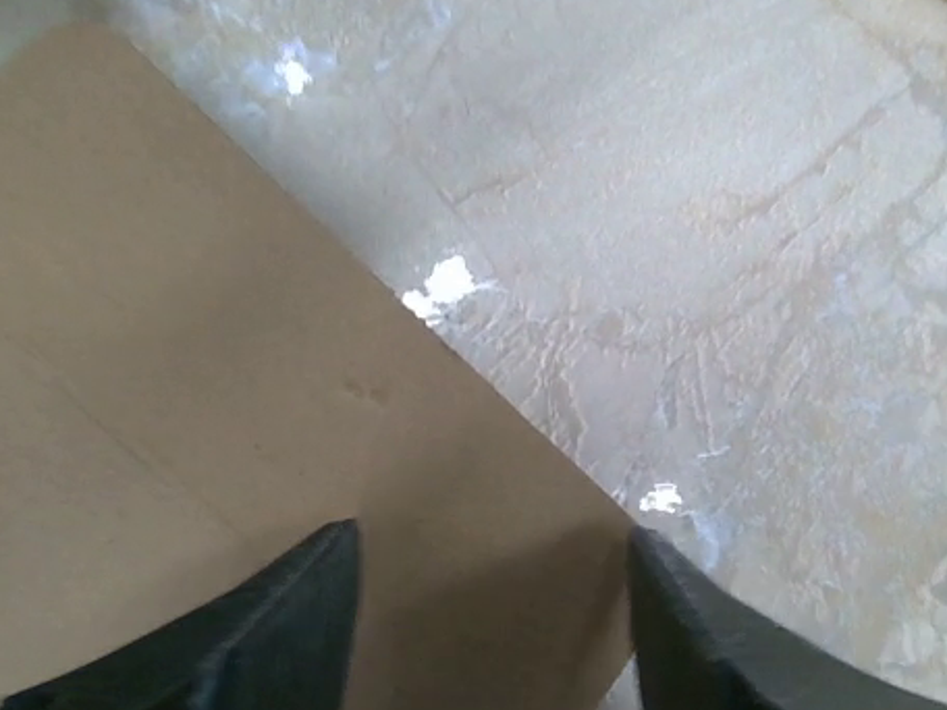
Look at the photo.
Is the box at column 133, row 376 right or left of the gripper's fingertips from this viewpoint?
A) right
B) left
B) left
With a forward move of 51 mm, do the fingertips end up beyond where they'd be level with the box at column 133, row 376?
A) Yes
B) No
A) Yes
